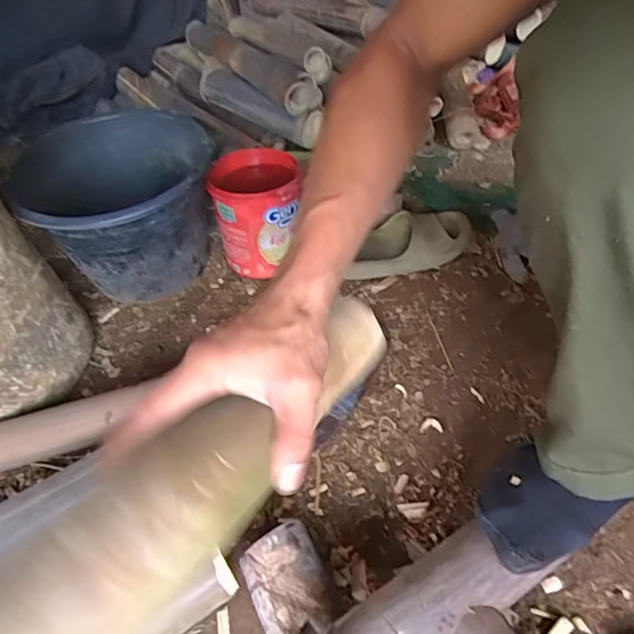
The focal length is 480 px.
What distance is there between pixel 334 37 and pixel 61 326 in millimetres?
816

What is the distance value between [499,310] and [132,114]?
2.041 feet

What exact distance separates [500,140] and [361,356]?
85.5cm

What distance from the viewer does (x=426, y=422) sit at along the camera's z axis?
589 mm

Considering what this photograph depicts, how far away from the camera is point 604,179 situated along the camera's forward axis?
0.634 feet

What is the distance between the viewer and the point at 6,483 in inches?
22.85

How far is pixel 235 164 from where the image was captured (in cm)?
75.6

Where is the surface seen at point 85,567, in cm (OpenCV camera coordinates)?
(-9.2, 9.9, 19.0)

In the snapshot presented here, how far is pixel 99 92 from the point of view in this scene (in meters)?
1.17

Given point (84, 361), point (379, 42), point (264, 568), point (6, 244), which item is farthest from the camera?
point (84, 361)

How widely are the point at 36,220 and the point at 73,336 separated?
0.16 m

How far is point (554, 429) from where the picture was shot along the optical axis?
0.37m

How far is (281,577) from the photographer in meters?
0.43

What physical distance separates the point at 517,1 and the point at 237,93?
79.9 cm

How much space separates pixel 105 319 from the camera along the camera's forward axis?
2.434ft

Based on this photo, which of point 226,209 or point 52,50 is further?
point 52,50

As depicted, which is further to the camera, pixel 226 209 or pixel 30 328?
pixel 226 209

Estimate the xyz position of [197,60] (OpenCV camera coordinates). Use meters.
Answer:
(-0.295, -0.633, 1.184)

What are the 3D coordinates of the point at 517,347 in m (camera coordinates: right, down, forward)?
(0.276, 0.042, 0.660)

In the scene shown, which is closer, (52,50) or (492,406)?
(492,406)

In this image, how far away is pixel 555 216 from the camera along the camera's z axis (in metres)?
0.22

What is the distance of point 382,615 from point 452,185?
2.534 ft

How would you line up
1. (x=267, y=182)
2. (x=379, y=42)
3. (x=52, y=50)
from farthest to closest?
(x=52, y=50) > (x=267, y=182) > (x=379, y=42)
